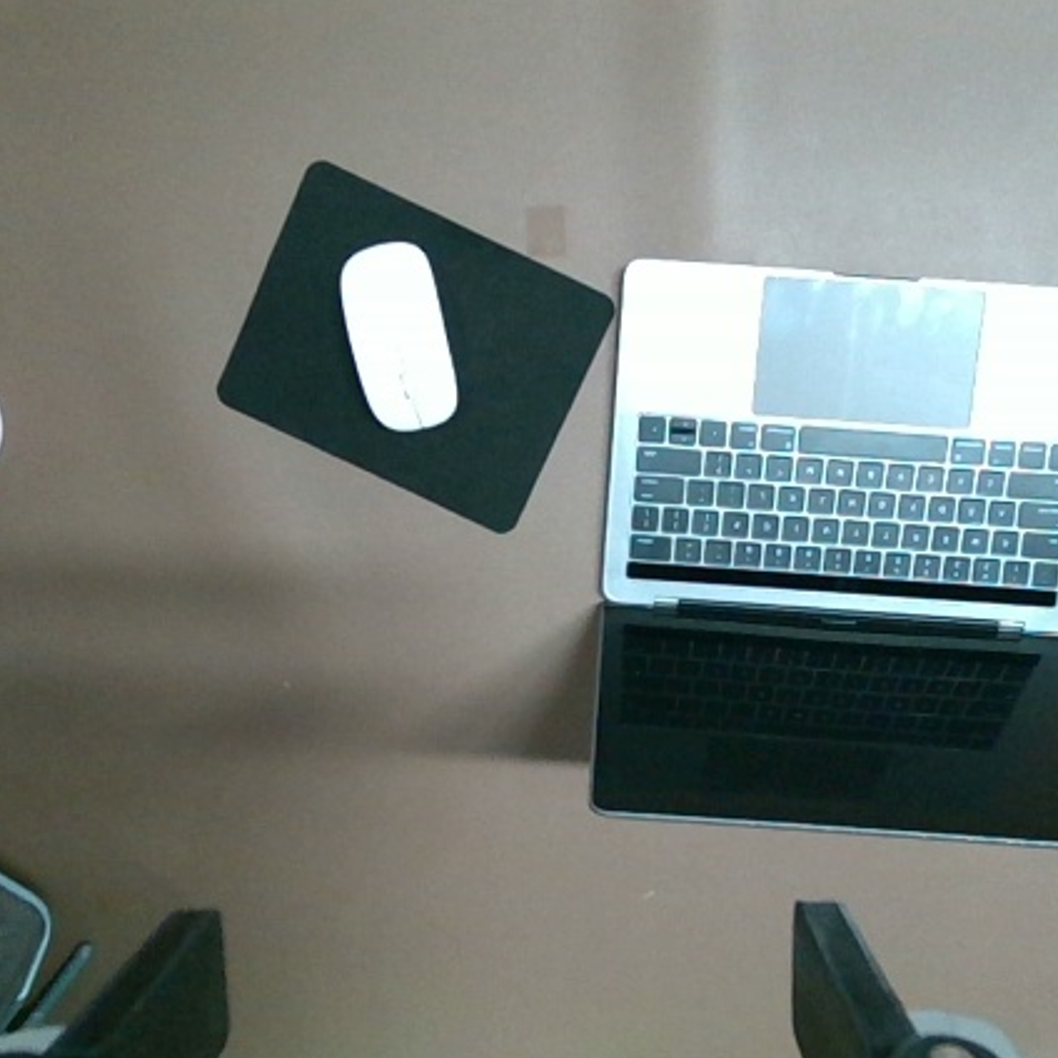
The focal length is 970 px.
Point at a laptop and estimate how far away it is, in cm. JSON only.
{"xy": [852, 500], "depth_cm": 60.4}
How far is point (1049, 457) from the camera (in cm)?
59.6
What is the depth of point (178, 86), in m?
0.583
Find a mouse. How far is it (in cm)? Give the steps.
Pixel: (385, 278)
Edges: (379, 243), (416, 429)
Apparent size = sqrt((416 - 379)**2 + (429 - 243)**2) = 190 px
Real size ~ 11.3 cm
Depth = focal length * real size / apparent size = 970 * 11.3 / 190 = 57.7 cm
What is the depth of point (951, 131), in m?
0.574
